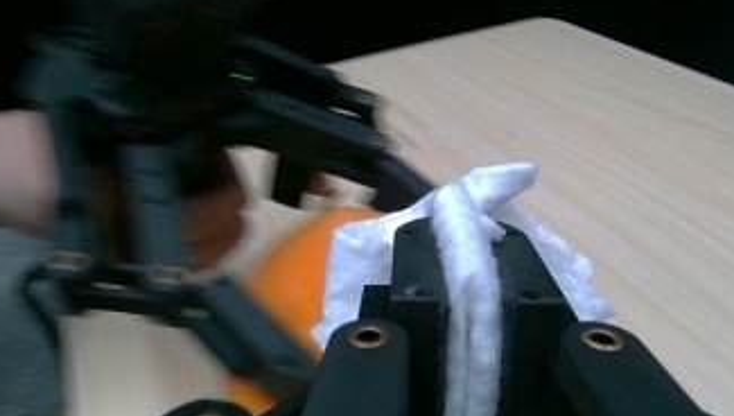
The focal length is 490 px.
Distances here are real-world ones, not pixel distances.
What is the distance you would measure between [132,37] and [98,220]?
2.09 inches

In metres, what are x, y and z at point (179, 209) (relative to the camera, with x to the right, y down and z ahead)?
(-0.052, 0.000, 0.143)

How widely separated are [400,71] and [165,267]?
0.449 metres

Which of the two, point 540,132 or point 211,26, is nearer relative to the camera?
point 211,26

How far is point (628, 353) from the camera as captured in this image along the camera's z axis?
2.40 inches

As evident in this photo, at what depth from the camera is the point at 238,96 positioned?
0.560 ft

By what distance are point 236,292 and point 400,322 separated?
6.7cm

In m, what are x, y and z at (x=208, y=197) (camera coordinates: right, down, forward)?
(-0.062, -0.004, 0.201)

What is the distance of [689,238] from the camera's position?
0.988 feet

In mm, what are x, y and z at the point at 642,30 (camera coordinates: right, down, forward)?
(836, -539, 1434)

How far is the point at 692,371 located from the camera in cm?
22.7

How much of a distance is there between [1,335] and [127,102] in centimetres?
130.0

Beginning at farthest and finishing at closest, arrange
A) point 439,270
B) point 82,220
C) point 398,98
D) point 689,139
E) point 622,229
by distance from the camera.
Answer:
1. point 398,98
2. point 689,139
3. point 622,229
4. point 82,220
5. point 439,270

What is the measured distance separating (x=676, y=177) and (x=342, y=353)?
1.241 ft

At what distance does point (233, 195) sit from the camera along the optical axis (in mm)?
210

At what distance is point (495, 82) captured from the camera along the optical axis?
50.1 cm

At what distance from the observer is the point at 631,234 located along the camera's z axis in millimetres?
309

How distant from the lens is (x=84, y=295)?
0.125 metres

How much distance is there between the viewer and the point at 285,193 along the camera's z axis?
0.665 feet

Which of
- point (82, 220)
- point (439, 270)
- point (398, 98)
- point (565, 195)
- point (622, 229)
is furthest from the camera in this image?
point (398, 98)

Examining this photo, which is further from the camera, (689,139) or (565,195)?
(689,139)

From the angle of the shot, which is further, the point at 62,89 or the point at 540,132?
the point at 540,132

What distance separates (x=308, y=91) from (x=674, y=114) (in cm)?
39.0
